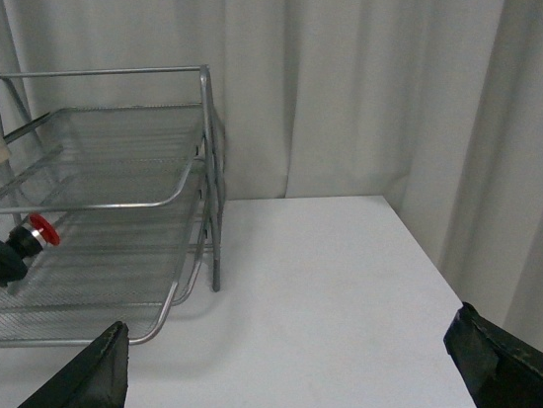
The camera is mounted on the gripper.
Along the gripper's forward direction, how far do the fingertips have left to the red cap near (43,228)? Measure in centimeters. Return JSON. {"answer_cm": 26.7}
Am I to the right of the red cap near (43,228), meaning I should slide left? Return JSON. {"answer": true}
